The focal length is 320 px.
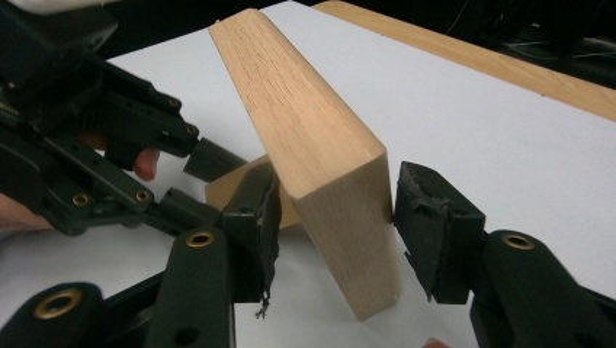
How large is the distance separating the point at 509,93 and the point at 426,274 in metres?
0.298

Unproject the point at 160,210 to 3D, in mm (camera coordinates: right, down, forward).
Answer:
(-66, 17, 142)

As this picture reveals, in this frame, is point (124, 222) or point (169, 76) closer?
point (124, 222)

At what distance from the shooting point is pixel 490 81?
1.050 ft

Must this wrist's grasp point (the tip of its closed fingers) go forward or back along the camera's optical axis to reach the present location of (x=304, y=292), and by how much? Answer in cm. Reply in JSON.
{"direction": "forward", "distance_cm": 6.8}

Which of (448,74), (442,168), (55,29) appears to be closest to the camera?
(55,29)

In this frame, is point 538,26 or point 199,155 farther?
point 538,26

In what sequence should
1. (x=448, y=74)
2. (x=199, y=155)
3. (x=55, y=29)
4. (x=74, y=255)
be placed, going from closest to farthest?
(x=55, y=29), (x=199, y=155), (x=74, y=255), (x=448, y=74)

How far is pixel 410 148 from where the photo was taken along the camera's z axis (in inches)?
10.15

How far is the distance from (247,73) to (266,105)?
2.8cm

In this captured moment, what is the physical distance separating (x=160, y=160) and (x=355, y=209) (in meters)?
0.227

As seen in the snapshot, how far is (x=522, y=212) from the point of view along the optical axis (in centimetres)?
20.9

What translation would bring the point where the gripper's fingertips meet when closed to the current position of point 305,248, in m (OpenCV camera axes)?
(-0.010, 0.041, 0.088)

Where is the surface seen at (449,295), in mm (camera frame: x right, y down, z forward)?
(35, 30, 76)

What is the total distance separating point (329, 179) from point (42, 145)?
0.129 m

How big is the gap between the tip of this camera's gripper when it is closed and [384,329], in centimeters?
9.6

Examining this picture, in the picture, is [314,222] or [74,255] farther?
[74,255]

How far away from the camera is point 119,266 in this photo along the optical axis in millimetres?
198

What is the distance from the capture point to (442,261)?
73 mm

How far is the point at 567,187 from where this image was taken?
0.222 metres

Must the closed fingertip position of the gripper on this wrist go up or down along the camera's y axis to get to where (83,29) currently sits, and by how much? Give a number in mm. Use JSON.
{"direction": "up", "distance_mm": 66}

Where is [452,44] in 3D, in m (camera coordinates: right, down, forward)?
(0.198, -0.177, 0.428)

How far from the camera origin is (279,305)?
6.92 inches

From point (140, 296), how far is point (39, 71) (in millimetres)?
119

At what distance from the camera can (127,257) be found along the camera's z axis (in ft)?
0.664

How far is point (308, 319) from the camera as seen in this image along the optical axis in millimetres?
170

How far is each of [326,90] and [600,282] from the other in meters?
0.196
